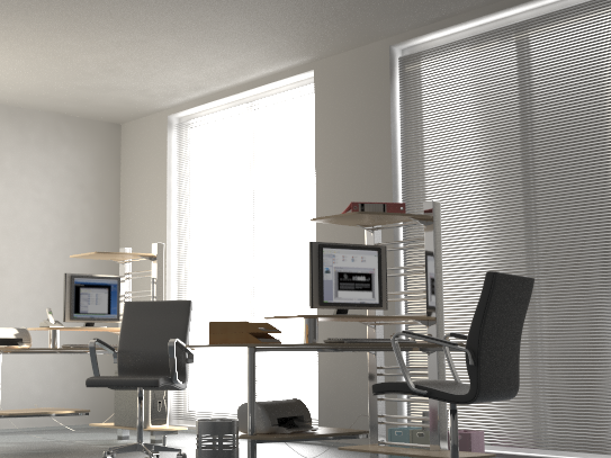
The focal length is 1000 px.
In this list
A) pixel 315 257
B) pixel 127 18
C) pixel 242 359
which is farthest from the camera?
pixel 242 359

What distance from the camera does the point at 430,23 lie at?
7.08 meters

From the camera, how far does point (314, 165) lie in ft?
26.7

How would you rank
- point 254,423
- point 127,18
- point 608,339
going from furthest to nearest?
point 127,18, point 608,339, point 254,423

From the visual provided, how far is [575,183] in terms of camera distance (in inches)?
246

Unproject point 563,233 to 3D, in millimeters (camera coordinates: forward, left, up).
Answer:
(6278, -1593, -28)

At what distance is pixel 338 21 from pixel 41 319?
13.5 feet

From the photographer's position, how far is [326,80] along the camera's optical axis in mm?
7834

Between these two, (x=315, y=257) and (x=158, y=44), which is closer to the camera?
(x=315, y=257)

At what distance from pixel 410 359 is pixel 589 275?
4.96 feet

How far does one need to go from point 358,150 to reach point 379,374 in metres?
2.06

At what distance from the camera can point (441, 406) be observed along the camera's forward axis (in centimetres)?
572

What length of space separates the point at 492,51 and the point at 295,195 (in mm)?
2111

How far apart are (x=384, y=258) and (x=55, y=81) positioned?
387 cm

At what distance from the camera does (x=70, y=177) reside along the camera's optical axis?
9.52m

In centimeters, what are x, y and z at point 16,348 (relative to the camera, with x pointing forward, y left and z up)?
(683, 201, -83)

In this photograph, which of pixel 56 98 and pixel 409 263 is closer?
pixel 409 263

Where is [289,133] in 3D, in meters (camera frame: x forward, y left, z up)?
(8.20, 0.13, 0.79)

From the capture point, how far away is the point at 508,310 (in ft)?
15.5

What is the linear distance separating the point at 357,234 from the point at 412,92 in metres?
1.12

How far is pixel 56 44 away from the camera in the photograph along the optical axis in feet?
24.2

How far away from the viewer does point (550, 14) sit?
6.47 meters
